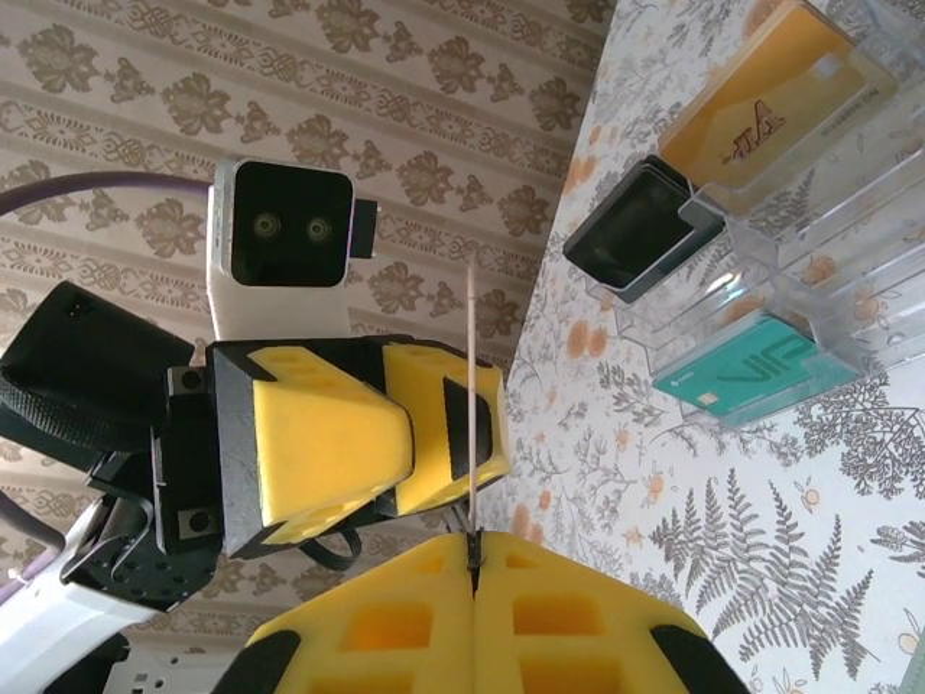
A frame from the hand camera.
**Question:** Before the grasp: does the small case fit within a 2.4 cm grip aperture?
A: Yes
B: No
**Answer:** B

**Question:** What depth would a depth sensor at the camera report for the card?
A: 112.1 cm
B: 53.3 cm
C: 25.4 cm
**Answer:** C

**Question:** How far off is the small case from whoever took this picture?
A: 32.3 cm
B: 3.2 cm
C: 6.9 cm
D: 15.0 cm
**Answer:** A

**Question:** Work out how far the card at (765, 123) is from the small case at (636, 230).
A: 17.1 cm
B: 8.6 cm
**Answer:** B

